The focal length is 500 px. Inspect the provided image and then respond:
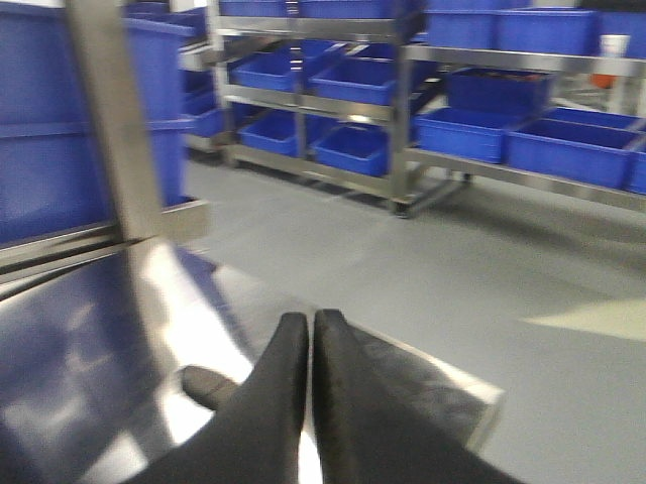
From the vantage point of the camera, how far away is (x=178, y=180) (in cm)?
88.1

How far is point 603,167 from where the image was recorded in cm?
196.9

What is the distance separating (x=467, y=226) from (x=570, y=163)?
2.114ft

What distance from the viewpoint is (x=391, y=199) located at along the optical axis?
2730mm

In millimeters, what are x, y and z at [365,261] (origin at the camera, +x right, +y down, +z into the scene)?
(245, 188, 2285)

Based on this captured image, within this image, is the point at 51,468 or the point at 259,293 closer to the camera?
the point at 51,468

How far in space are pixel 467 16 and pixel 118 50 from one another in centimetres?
180.6

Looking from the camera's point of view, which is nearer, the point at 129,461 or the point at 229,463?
the point at 229,463

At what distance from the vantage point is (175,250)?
732 millimetres

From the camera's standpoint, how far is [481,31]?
2.05 meters

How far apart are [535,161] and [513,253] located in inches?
17.24

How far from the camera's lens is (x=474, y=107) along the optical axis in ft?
8.42

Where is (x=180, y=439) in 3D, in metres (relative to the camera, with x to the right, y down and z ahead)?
(-0.113, 0.187, 0.429)

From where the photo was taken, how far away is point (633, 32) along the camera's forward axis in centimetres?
175.1

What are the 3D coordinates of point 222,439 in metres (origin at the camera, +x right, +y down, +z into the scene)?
(-0.013, 0.031, 0.071)

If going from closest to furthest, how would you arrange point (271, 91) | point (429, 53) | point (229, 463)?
1. point (229, 463)
2. point (429, 53)
3. point (271, 91)

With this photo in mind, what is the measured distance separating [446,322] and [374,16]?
1427mm

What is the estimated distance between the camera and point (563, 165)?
81.54 inches

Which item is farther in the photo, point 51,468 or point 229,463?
point 51,468

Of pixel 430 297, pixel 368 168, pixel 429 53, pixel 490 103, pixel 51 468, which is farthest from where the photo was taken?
pixel 368 168

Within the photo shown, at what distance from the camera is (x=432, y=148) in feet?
8.08

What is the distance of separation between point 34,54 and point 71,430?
0.44 m

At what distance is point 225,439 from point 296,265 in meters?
2.21
